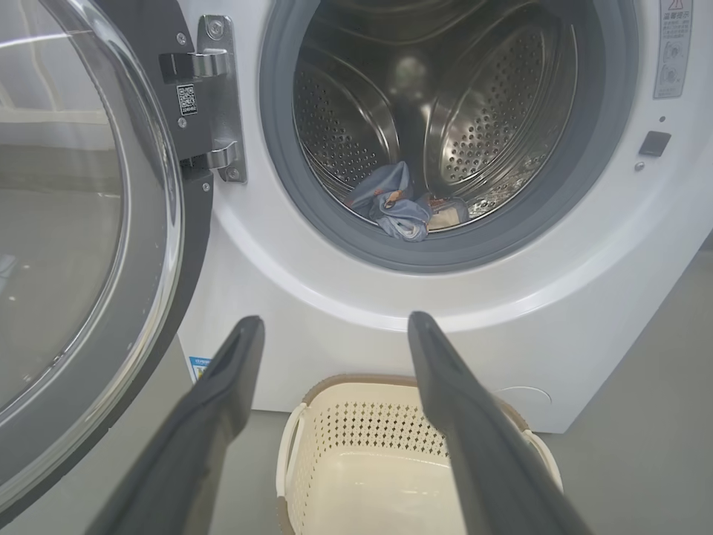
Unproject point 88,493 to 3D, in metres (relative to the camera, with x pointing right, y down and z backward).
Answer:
(-0.331, 0.281, -0.432)

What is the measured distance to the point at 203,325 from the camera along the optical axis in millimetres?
438

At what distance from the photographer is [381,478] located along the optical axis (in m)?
0.50

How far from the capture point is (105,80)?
19.1cm

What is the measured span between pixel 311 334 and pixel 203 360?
0.16 m

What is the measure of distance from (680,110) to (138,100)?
41.7cm

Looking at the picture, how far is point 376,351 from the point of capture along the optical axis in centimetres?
45.7

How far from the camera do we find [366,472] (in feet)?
1.66

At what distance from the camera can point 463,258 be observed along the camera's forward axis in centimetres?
39.7

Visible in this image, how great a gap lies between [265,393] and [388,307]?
228 mm

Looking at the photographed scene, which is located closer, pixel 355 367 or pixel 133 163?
pixel 133 163

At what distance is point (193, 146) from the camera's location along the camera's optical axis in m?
0.27

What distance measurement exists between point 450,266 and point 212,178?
10.13 inches

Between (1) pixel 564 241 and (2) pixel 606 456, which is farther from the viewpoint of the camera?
(2) pixel 606 456

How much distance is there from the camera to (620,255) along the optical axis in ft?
1.22

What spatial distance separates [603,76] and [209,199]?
0.35 meters

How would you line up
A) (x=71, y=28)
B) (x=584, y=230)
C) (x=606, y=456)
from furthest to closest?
(x=606, y=456), (x=584, y=230), (x=71, y=28)

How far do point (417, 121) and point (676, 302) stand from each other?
78.8 cm

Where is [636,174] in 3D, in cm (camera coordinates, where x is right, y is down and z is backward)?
(26.0, -8.7, -33.5)

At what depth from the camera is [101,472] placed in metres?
0.46

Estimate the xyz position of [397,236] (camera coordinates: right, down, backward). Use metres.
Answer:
(0.049, -0.036, -0.433)

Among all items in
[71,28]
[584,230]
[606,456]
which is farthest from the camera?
[606,456]
